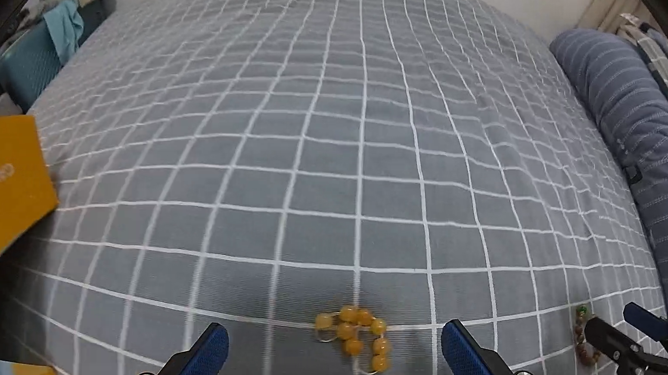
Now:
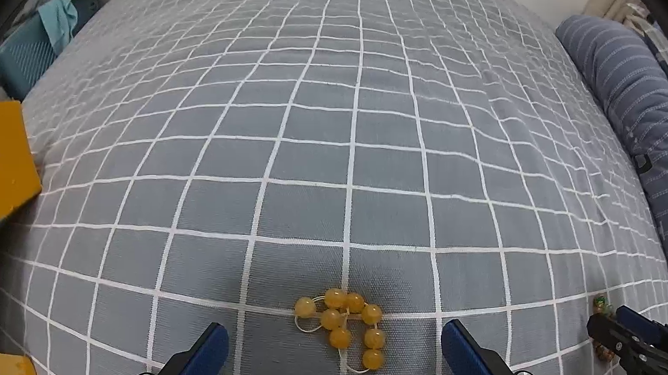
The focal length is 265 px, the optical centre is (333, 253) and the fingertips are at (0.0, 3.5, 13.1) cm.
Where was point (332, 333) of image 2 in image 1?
[346, 342]
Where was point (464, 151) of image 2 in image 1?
[458, 180]
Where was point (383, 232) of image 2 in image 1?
[388, 256]
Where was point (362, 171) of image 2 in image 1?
[369, 203]
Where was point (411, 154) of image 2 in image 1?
[411, 185]
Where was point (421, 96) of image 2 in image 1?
[421, 126]
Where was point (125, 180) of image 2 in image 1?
[151, 204]
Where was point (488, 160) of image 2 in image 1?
[479, 187]
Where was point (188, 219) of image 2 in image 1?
[217, 245]
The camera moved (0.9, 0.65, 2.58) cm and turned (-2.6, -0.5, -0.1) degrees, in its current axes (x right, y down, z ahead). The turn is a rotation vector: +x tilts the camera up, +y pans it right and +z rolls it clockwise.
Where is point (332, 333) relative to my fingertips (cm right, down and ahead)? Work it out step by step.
In image 1: (346, 342)
Lens distortion: small
With the camera's turn undone = (346, 342) rotated by (2.6, 0.5, 0.1) degrees = (348, 329)
Disparity in x = 348 - 332 = 16 px
Pixels from centre = 348 - 333 = 15 px
Depth = (focal length * move right - pixels from centre * move ahead) / disparity = (265 * 0.9 - 15 * 2.58) / 16 = (238.5 - 38.7) / 16 = 199.8 / 16 = 12.5 cm
Right of the camera ~ 0.0 cm
Down from the camera ~ 3.9 cm
Offset = (right, down, depth) - fingertips = (0.0, 3.9, 12.5) - (0.0, 3.5, 13.1) = (0.0, 0.4, -0.6) cm
Would closing now pinch that exact spot? yes
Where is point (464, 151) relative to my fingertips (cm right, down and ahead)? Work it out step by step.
In image 1: (458, 180)
Lens distortion: too large to triangulate
Depth by eye ~ 17.6 cm
Right of the camera ~ 10.1 cm
Down from the camera ~ -7.9 cm
Offset = (right, down, depth) - fingertips = (10.1, -7.9, 17.6) - (0.0, 3.5, 13.1) = (10.1, -11.4, 4.5) cm
Would closing now pinch that exact spot? no
